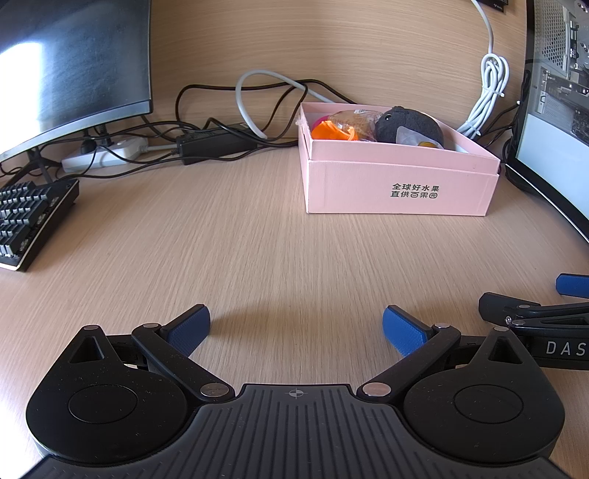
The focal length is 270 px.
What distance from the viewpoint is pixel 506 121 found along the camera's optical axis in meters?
0.338

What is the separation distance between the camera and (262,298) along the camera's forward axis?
0.548 ft

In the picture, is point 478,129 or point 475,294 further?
point 478,129

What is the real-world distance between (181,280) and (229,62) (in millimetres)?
339

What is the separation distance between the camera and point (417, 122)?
252 millimetres

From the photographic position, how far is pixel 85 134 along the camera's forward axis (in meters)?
0.343

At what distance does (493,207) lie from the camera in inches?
10.24

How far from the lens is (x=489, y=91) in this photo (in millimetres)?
300

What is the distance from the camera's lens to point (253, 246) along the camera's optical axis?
206 mm

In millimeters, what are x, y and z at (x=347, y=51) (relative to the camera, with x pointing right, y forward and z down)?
(74, 323, -287)

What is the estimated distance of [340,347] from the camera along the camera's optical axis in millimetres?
140

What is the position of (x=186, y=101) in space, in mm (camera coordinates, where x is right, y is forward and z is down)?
(-177, 370, -233)

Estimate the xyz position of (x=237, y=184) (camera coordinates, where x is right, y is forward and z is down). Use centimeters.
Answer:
(-6.4, 28.8, -6.9)

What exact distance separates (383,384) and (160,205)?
26.5cm

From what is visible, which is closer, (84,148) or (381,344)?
(381,344)

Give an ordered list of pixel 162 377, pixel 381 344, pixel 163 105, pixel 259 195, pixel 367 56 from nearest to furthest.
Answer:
pixel 162 377 < pixel 381 344 < pixel 259 195 < pixel 367 56 < pixel 163 105

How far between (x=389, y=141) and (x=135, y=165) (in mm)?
351

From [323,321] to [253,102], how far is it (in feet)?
1.162

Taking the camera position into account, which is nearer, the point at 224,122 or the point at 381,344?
the point at 381,344

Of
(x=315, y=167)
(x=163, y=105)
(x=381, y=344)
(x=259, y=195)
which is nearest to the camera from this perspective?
(x=381, y=344)

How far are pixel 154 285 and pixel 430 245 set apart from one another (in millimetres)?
213

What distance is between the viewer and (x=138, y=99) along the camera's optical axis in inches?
9.53

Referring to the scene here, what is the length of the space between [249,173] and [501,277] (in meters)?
0.280
